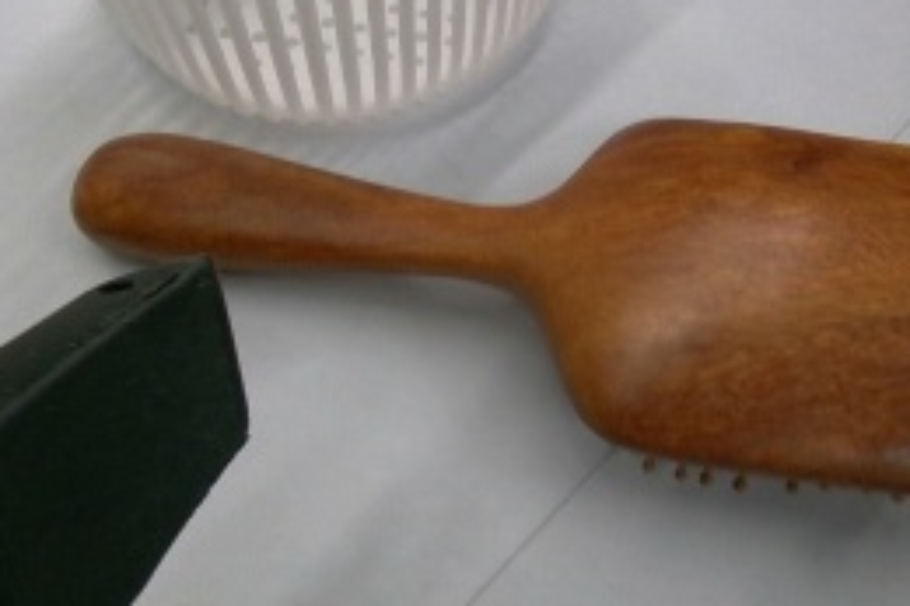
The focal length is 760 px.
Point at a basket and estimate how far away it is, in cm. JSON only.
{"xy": [309, 29], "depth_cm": 15.4}
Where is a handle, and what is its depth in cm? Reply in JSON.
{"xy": [180, 197], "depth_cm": 16.2}
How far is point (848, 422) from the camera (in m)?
0.147
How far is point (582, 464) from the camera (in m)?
0.178
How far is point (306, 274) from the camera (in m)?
0.180
